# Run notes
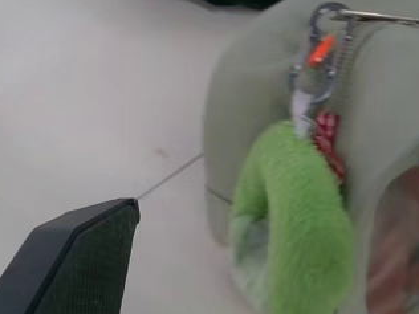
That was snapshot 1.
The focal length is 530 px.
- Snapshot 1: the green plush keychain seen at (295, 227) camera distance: 5.6 inches
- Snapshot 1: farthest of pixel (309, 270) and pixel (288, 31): pixel (288, 31)
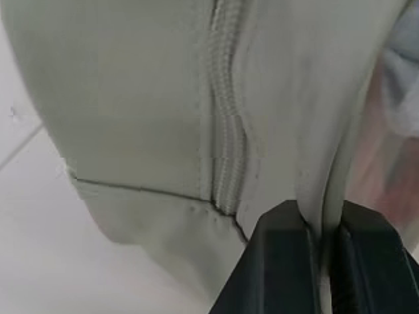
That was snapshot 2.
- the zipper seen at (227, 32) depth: 4.0 inches
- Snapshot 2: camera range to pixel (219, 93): 4.4 inches
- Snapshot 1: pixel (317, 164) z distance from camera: 6.0 inches
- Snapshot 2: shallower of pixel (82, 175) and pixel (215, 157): pixel (215, 157)
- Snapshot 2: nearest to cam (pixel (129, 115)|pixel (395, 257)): pixel (395, 257)
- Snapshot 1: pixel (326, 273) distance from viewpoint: 5.5 inches
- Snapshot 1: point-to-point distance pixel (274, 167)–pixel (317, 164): 0.6 inches
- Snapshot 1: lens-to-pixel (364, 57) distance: 6.3 inches
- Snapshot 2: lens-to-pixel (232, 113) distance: 4.5 inches
